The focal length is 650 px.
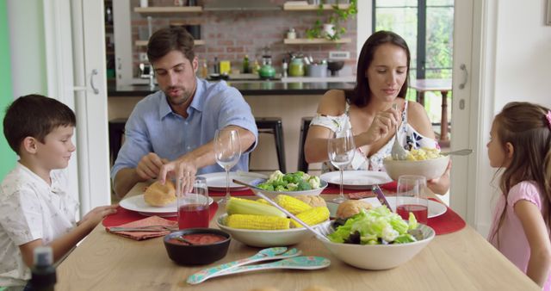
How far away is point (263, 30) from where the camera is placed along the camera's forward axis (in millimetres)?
7734

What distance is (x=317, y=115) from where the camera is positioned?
2.68 metres

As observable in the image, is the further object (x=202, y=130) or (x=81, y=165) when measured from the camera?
(x=81, y=165)

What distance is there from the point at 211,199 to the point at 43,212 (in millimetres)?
502

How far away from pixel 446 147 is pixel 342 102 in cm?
540

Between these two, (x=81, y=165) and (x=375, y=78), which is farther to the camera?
(x=81, y=165)

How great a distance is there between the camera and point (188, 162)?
192 centimetres

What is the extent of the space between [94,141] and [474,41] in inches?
89.9

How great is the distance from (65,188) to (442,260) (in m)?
1.31

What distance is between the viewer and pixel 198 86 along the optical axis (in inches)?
104

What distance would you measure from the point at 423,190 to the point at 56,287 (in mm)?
820

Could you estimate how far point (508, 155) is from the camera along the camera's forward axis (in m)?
1.99

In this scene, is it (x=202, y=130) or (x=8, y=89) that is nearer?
(x=202, y=130)

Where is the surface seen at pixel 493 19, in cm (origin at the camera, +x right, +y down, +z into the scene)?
(123, -71, 367)

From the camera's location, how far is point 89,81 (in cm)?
374

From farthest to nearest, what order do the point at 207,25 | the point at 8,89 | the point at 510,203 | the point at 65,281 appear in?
the point at 207,25 > the point at 8,89 > the point at 510,203 > the point at 65,281

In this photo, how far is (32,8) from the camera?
349cm

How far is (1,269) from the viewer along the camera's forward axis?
74.5 inches

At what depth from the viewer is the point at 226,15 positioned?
7.72 metres

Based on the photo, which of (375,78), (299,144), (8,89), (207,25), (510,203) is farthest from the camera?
(207,25)

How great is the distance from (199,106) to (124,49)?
5313mm

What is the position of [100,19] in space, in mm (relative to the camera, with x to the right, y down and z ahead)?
(-996, -717, 3711)

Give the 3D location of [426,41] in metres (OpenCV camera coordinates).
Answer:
(2.20, -1.51, 9.50)
